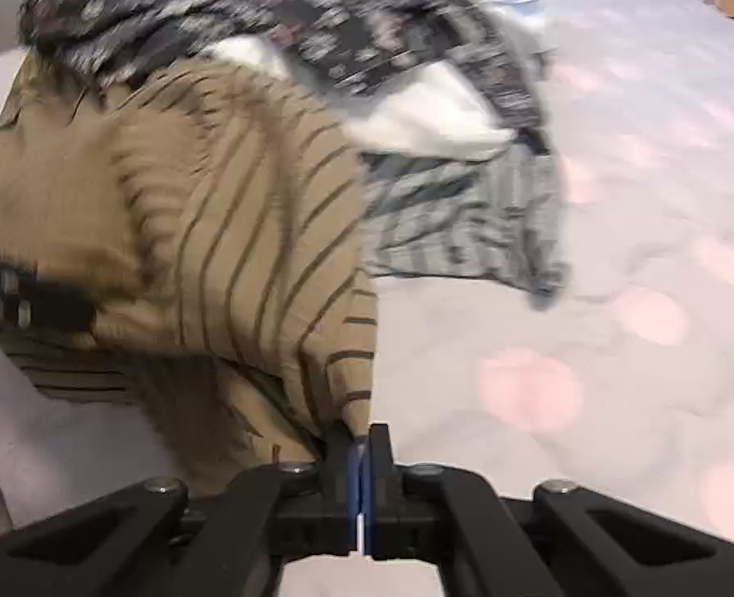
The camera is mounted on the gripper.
1. How much distance separates the camera from the point at (668, 255)? I need it in centimeters.
approximately 51.5 cm
2. Depth to the point at (637, 105), please. I need it in centimeters.
approximately 73.6 cm
3. How far is the point at (523, 169) away from the point at (637, 105)? I need it in centimeters.
approximately 36.4 cm
4. Measure the point at (526, 417) to the point at (668, 255), straight line. I need it in centimeters.
approximately 25.5 cm
5. What's the depth to the point at (428, 128)? I need it in centimeters.
approximately 45.2 cm
6. How far is the point at (507, 301) from where the picture was taken? I need it in centimeters.
approximately 43.7 cm
7. What's the camera's distance to the point at (526, 417)? I need it in centimeters.
approximately 37.1 cm
8. Distance from the point at (428, 128) to the point at (424, 396)? I need it in centimeters.
approximately 20.5 cm
